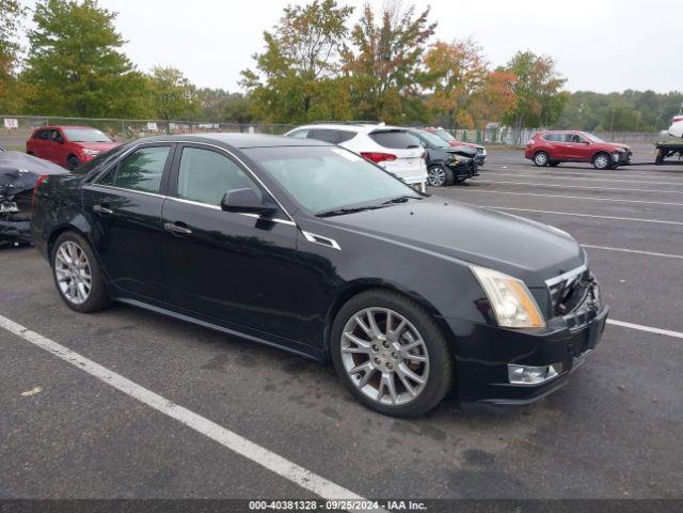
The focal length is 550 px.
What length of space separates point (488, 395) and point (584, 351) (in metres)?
0.67

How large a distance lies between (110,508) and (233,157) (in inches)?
92.0

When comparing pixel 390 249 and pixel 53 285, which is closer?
pixel 390 249

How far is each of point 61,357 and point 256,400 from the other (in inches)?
62.1

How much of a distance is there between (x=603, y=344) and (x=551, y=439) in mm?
1563

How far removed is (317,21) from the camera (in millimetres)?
32406

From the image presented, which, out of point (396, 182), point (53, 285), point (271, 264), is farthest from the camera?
point (53, 285)

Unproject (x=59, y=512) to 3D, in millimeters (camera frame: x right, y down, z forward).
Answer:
(-1212, 1098, 2383)

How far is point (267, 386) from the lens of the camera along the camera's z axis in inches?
140

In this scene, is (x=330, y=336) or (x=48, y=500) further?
(x=330, y=336)

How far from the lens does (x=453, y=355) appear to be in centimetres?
297

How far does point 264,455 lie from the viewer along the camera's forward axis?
2.81 metres

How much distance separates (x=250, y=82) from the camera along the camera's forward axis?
33656mm

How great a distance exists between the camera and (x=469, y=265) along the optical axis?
2961mm

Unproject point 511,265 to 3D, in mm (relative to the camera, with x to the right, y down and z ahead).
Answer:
(923, 49, 3010)

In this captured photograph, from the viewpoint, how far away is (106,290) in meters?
4.66

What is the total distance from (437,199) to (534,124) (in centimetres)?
6751

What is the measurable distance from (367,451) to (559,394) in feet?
4.59

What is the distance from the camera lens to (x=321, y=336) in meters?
3.40

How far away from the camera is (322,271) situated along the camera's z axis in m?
3.32

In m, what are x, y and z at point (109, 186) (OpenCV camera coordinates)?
(-1.92, -0.58, 4.59)

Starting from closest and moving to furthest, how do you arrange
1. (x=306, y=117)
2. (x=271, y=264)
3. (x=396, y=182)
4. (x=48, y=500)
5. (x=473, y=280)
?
(x=48, y=500) < (x=473, y=280) < (x=271, y=264) < (x=396, y=182) < (x=306, y=117)

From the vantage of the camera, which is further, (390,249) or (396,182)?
(396,182)
